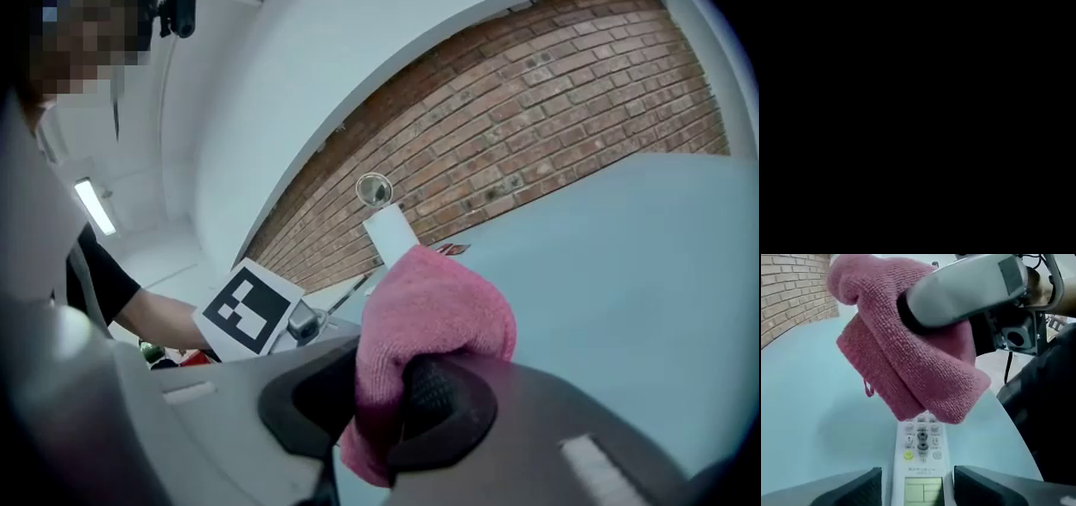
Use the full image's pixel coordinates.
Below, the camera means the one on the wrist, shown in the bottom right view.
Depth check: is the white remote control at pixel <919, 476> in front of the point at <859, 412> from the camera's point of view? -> yes
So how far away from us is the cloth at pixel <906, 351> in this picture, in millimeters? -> 71 millimeters.
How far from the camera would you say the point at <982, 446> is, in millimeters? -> Around 120 millimeters.
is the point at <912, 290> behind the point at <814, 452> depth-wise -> no
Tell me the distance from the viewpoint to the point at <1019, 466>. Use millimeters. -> 100 millimeters.
